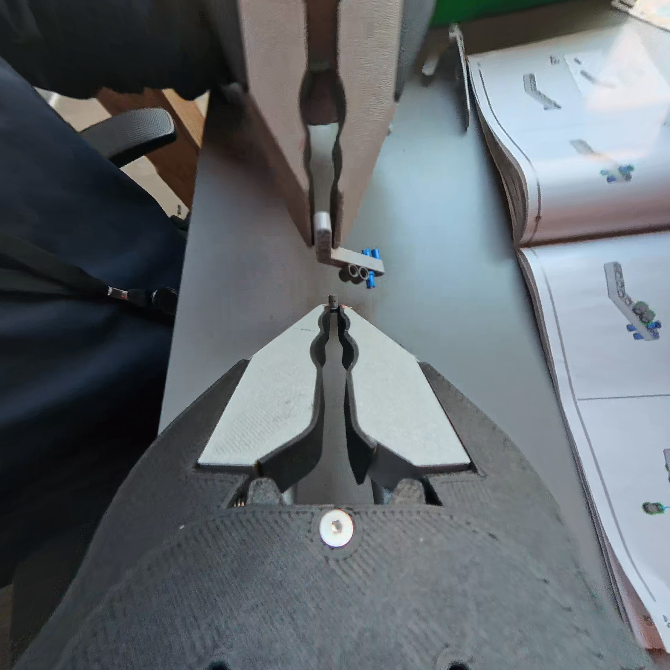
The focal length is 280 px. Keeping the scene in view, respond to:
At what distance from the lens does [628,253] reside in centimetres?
16.0

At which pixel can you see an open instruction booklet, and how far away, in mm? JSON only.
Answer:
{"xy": [598, 181], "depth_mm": 157}

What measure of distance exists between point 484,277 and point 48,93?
2.353 meters

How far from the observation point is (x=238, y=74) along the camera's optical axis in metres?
0.111

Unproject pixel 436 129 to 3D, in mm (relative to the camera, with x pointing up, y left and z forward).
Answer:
(163, -81, 223)

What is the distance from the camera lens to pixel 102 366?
0.716ft

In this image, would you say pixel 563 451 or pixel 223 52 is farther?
pixel 223 52

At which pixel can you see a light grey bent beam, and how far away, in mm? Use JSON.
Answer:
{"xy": [348, 261], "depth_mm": 149}

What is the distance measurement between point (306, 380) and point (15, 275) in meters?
0.224

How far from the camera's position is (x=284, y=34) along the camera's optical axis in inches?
4.30

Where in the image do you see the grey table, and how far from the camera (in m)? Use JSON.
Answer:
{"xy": [435, 326], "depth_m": 0.174}

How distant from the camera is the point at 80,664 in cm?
3.6

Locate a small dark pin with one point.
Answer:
(332, 300)

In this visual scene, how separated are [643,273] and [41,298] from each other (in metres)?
0.373

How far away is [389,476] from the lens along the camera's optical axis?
0.225ft

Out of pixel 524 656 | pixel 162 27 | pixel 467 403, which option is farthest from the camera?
pixel 162 27

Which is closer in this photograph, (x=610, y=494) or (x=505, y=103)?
(x=610, y=494)

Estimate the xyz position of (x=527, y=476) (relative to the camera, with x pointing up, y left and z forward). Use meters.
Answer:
(-0.031, -0.043, 0.062)

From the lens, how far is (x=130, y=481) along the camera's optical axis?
0.061 m

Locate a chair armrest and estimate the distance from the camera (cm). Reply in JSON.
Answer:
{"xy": [134, 130], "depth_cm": 41.1}

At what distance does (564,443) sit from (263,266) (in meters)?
0.210

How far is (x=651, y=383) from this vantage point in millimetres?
144
